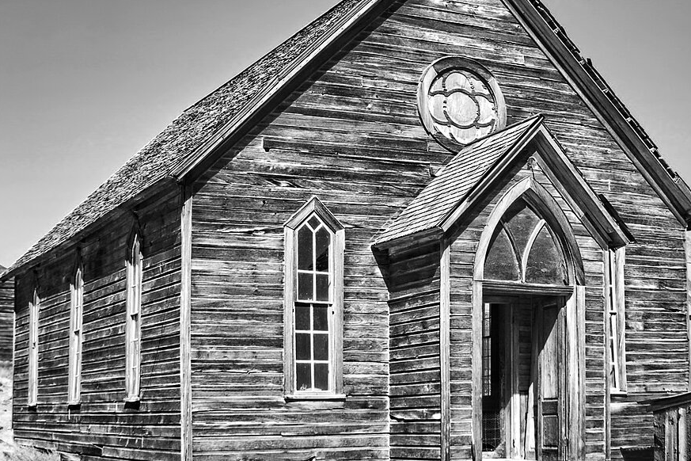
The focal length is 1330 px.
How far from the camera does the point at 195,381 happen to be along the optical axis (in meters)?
16.6

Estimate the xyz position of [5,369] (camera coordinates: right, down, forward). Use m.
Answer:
(-10.84, 4.40, 44.03)

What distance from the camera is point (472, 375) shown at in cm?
1638

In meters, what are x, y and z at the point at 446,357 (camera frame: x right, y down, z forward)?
(1.23, 1.55, 16.37)

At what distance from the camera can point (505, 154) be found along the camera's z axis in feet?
54.6

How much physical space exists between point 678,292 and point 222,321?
22.9ft

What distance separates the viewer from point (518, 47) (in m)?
19.3

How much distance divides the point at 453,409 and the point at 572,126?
528cm

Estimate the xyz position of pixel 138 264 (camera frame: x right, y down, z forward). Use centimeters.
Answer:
(-285, 45, 1879)

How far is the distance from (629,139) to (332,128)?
16.0 feet

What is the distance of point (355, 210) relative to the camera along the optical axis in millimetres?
17785

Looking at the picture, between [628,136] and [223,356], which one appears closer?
[223,356]

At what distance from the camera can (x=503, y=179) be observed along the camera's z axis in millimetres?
16806

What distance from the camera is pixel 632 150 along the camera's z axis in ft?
65.1

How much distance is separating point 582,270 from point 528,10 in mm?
4286

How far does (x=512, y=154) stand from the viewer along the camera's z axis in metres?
16.7

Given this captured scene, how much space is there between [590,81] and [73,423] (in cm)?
997

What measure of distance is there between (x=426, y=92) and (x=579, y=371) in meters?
4.39

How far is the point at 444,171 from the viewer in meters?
18.1
